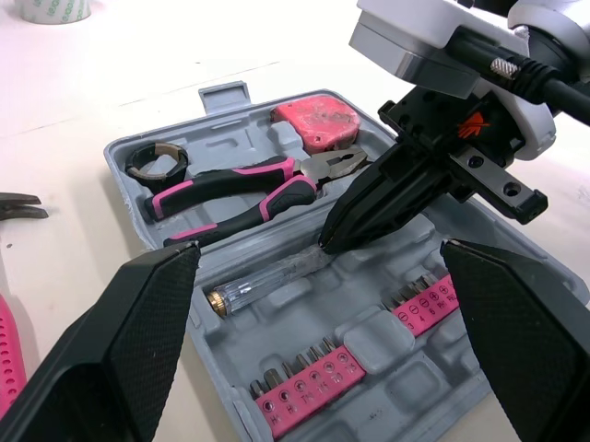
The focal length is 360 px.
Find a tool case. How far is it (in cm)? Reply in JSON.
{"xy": [422, 381], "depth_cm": 15.4}
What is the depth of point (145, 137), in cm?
24.8
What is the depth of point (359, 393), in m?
0.15
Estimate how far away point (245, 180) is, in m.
0.23
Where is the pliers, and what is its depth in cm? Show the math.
Pixel: (15, 206)
Edges: (23, 194), (23, 217)
Size in the image = 217 - 194 = 23 px
True size ≈ 1.4 cm
Distance = focal length * true size / size in the image = 360 * 1.4 / 23 = 21.9 cm
